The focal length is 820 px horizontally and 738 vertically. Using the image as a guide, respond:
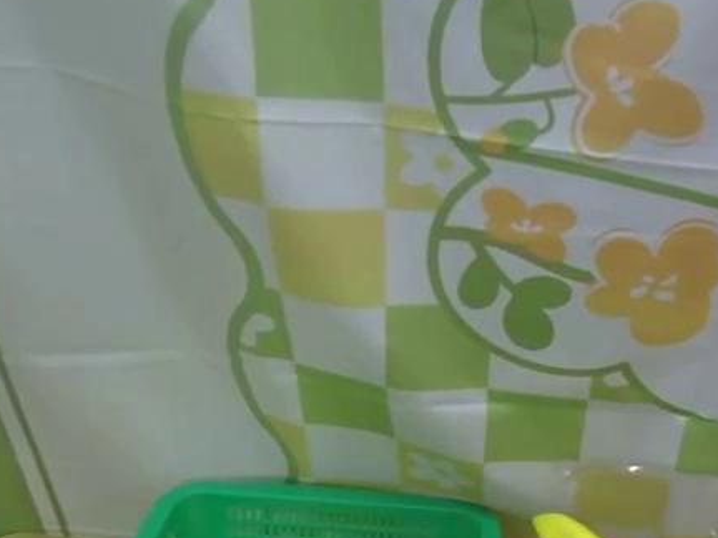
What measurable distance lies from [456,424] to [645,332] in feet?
0.54

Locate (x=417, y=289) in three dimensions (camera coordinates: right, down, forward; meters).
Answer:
(0.039, 0.015, 0.547)

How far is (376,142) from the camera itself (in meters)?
0.52

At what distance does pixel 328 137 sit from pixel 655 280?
222 mm

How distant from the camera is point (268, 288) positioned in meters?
0.57

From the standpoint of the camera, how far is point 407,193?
1.713 feet

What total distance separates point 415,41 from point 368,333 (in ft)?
0.68

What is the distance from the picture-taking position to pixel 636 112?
44.2 cm

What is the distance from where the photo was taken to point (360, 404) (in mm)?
608

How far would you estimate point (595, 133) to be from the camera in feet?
1.50

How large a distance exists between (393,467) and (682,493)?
0.752 feet

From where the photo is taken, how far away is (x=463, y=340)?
0.56m

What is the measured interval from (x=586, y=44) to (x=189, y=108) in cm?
22.4

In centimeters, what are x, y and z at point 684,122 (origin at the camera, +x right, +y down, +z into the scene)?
(17.7, -9.1, 43.5)

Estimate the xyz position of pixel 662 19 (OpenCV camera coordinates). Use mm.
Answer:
(155, -143, 416)

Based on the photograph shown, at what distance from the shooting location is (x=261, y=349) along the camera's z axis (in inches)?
23.80

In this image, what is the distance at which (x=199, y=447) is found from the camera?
0.82 metres
